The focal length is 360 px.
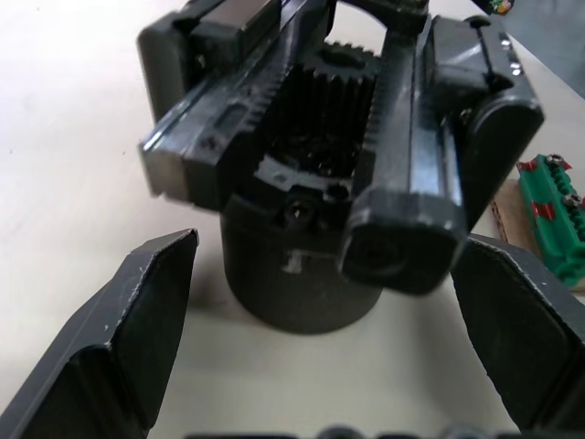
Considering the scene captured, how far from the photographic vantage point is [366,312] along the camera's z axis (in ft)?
0.314

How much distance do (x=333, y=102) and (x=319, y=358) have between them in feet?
0.193

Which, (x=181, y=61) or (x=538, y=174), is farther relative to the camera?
(x=538, y=174)

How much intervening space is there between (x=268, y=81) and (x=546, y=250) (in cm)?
9.7

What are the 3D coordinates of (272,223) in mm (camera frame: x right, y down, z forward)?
(-3, 1, 61)

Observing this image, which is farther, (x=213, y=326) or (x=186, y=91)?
(x=213, y=326)

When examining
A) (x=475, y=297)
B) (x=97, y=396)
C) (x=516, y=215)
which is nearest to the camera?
(x=97, y=396)

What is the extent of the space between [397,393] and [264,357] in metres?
0.032

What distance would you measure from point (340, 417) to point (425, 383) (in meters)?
0.023

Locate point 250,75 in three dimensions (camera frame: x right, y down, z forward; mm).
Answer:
(-7, -24, 61)

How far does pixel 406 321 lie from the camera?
9.6 centimetres

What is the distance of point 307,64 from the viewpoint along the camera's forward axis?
0.070 m

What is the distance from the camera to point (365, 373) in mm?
85

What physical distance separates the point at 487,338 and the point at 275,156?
60mm

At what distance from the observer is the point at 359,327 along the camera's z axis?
94mm

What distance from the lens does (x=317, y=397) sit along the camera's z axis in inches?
3.17

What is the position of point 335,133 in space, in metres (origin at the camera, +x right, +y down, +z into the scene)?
(0.009, -0.018, 0.076)

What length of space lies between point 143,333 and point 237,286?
2.9cm

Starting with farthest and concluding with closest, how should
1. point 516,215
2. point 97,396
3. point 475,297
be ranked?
1. point 516,215
2. point 475,297
3. point 97,396

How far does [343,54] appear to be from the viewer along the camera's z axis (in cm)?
7.2

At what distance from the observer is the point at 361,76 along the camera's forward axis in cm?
6.8

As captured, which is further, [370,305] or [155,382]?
[370,305]

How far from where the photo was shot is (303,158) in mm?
72
